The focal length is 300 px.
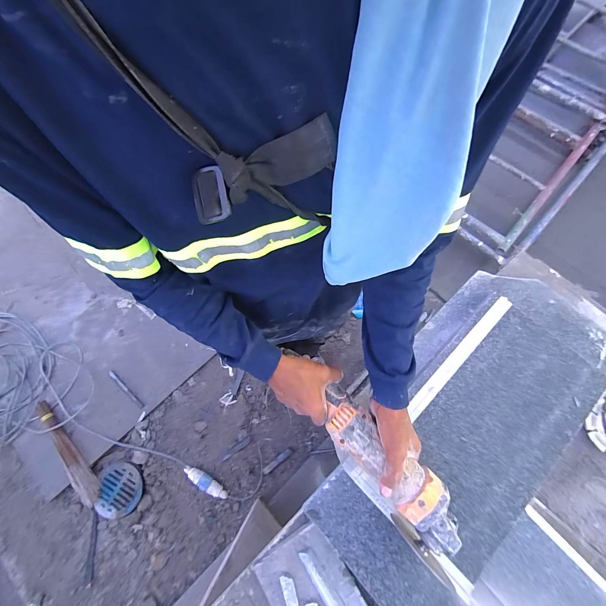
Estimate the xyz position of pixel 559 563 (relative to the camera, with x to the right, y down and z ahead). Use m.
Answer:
(0.390, 0.398, 0.452)

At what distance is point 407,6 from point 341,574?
2.178ft

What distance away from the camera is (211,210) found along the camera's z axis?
0.715 ft

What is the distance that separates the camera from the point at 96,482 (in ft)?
3.766

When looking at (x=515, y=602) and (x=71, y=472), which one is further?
(x=71, y=472)

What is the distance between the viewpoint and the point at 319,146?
0.666 ft

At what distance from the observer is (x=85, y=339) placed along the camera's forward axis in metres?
1.312

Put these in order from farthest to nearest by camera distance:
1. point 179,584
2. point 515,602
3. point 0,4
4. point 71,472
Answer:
point 71,472 > point 179,584 > point 515,602 > point 0,4

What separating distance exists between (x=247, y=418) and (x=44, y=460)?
77.6cm

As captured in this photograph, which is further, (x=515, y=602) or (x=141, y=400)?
(x=141, y=400)

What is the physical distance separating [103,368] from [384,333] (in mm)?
1309

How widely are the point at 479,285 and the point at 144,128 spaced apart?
2.126 feet

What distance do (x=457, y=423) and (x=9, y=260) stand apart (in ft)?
6.123

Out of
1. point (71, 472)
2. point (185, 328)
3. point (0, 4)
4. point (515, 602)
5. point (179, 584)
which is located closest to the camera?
point (0, 4)

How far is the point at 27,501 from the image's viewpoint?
111.7 cm

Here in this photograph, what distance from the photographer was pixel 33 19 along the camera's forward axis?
144mm

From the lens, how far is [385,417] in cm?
42.1

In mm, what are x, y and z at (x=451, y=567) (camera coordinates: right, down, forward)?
(223, 397, 445)

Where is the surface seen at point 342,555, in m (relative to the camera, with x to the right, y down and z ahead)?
(0.061, 0.385, 0.452)

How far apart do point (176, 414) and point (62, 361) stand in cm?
55.8

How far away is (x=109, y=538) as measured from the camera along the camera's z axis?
1113mm

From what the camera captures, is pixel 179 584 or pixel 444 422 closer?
pixel 444 422

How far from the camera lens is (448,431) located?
50.8 centimetres
